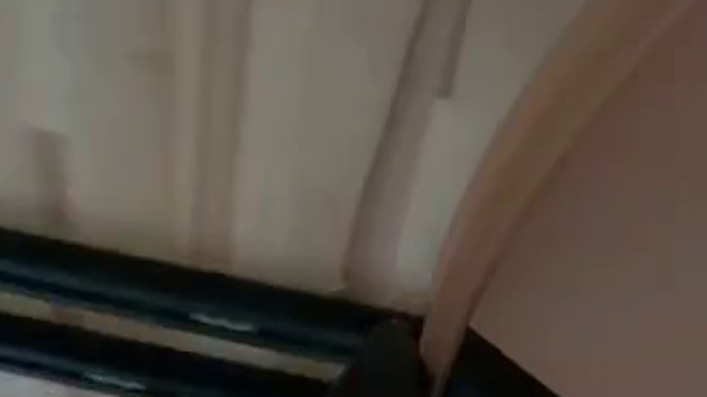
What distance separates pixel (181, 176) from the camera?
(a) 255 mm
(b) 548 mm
a
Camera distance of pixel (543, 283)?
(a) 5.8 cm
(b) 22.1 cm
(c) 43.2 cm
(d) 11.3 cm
d
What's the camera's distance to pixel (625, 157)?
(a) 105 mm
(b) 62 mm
a
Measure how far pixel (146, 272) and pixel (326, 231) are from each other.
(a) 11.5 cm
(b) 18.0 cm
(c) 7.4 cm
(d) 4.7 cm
c
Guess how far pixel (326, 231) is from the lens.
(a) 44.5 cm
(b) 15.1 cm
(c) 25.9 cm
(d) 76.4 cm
c
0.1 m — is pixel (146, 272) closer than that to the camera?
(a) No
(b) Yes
a
